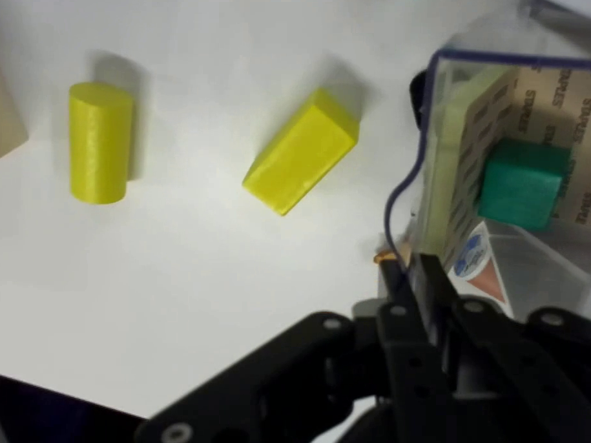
[INFO] the green cube at <523, 183> or the yellow block at <300, 152> farther away: the yellow block
[INFO] camera-to-point at <302, 208> distance: 293 millimetres
[INFO] the point at <254, 106>–the green cube at <523, 183> distance: 143 millimetres
[INFO] the point at <237, 156> z distance from camera: 280 millimetres
